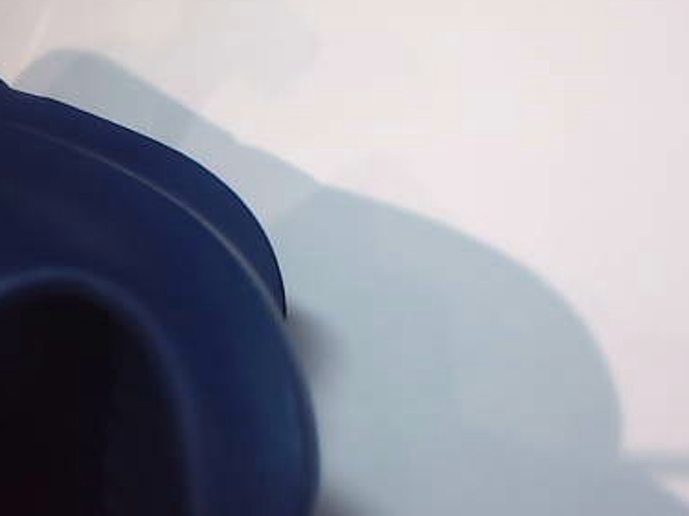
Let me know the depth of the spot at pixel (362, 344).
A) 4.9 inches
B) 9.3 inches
B
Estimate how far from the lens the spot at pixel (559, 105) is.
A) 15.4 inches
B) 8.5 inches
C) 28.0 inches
B
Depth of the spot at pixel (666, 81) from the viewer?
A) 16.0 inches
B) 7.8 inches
B
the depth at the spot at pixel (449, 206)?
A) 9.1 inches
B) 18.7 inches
A
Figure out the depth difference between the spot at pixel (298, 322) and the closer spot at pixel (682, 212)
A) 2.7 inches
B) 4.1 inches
A
